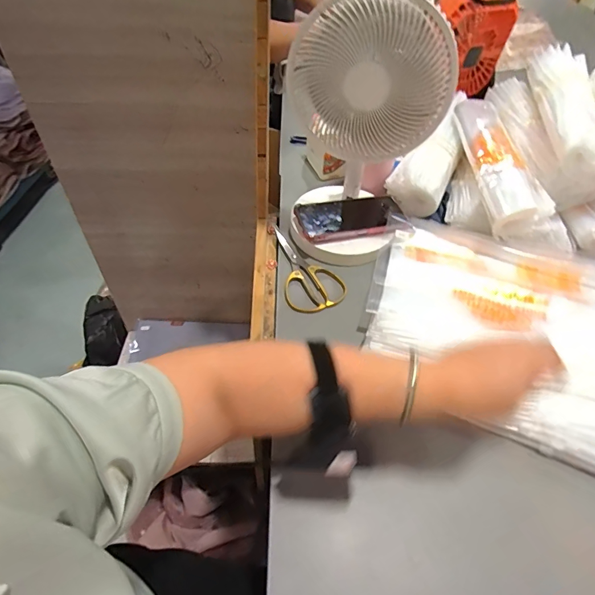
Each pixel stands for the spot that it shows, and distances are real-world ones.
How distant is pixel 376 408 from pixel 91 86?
0.579 m

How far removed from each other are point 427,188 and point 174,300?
1.938 ft

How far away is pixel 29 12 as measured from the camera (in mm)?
510

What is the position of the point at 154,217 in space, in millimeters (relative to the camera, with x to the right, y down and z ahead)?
(-264, -147, 719)

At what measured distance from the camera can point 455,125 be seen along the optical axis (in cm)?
72.2

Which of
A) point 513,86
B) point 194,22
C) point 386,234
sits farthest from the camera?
point 513,86

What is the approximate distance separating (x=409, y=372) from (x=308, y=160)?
0.561m

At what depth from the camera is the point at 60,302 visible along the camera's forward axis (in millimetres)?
1406

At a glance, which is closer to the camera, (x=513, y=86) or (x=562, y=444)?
(x=562, y=444)

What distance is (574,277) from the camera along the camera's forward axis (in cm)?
57.0

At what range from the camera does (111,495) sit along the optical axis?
221 mm

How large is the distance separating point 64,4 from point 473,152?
0.613m

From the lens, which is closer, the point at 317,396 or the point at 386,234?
the point at 317,396

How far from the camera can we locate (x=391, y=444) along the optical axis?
1.408ft

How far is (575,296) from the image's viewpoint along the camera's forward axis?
1.882ft

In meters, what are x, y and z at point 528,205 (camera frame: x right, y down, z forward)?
(0.307, -0.123, 0.539)

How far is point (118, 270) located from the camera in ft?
2.752

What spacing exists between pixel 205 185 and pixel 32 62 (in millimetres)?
290

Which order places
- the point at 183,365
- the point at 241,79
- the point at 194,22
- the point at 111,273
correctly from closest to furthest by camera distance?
1. the point at 183,365
2. the point at 194,22
3. the point at 241,79
4. the point at 111,273

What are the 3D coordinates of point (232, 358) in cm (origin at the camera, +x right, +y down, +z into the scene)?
(-5.5, 5.1, 33.2)

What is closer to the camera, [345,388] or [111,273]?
[345,388]

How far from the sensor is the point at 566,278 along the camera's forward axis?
0.574 meters

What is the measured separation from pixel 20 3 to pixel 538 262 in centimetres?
79.2
